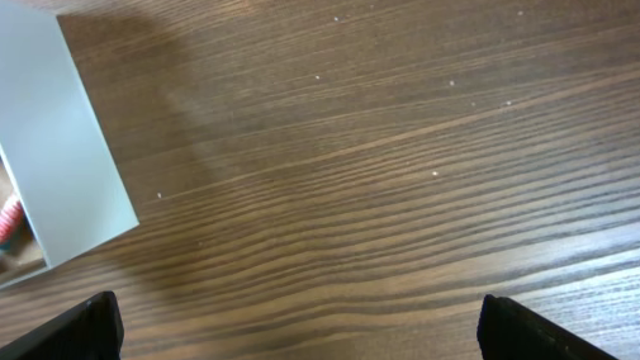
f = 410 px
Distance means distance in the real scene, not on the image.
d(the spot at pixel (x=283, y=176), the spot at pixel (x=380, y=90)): 3.9in
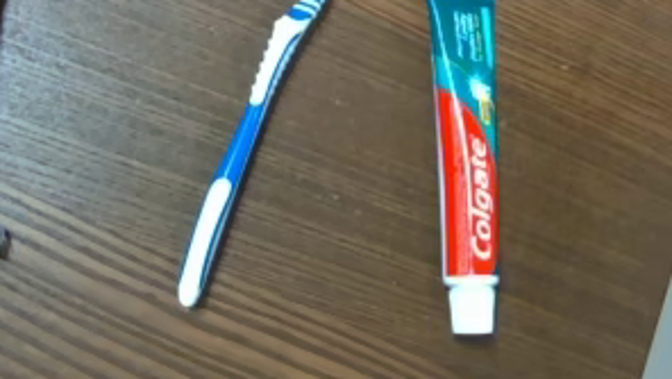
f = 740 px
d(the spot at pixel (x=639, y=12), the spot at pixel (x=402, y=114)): 4.6in
